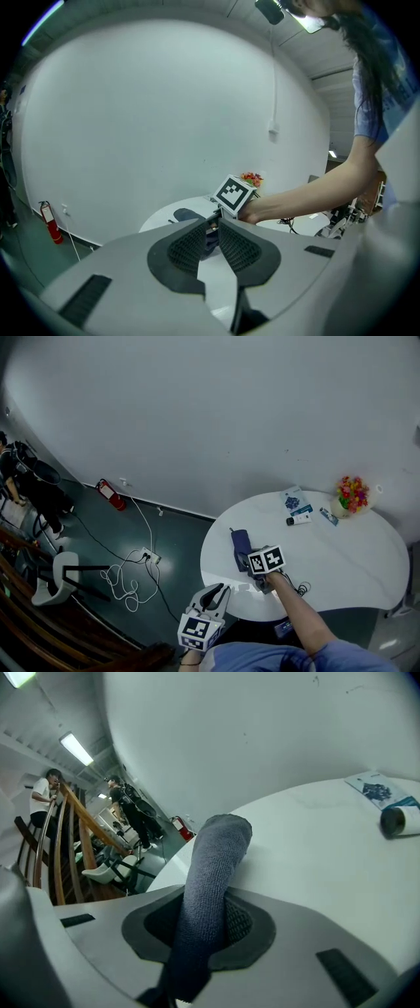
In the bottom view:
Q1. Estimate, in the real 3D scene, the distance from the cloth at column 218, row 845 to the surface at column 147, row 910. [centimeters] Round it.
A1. 7 centimeters

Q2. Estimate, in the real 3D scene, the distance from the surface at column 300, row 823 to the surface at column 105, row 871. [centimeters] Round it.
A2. 144 centimeters

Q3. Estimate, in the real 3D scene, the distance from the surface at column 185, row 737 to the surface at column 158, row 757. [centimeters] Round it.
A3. 49 centimeters

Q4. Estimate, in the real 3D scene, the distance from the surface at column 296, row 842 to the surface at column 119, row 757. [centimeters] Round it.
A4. 323 centimeters

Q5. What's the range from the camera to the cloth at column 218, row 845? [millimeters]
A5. 101 millimeters

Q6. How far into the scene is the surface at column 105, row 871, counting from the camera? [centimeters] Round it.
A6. 88 centimeters

